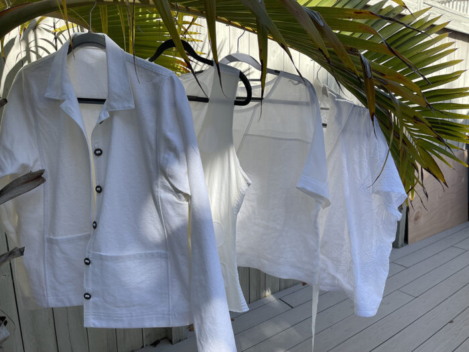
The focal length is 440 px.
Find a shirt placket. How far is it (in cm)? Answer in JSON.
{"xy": [95, 204], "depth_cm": 106.1}
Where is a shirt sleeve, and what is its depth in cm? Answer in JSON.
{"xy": [316, 159], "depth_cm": 114.4}
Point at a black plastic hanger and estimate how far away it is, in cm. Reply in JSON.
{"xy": [207, 62], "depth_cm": 109.2}
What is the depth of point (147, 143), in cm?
99.3
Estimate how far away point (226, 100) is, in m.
1.110
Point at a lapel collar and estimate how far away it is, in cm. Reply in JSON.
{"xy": [113, 87], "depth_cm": 95.3}
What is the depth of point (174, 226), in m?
1.011
